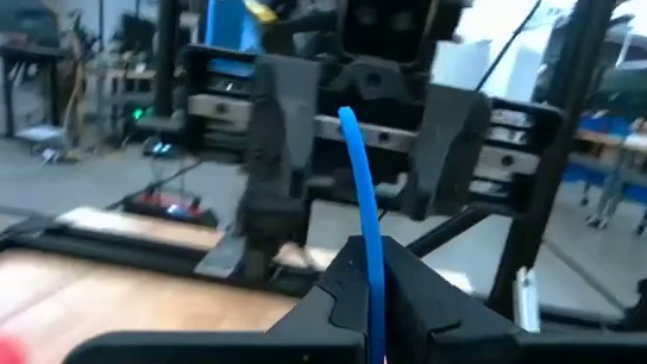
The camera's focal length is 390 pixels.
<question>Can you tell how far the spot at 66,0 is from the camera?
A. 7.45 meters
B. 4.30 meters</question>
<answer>B. 4.30 meters</answer>
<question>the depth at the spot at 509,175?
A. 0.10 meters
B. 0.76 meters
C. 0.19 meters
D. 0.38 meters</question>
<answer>C. 0.19 meters</answer>
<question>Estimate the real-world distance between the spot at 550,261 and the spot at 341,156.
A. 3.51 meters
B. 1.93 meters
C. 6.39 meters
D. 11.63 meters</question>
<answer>A. 3.51 meters</answer>
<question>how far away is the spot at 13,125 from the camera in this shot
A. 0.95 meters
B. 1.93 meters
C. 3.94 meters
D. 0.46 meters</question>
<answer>C. 3.94 meters</answer>
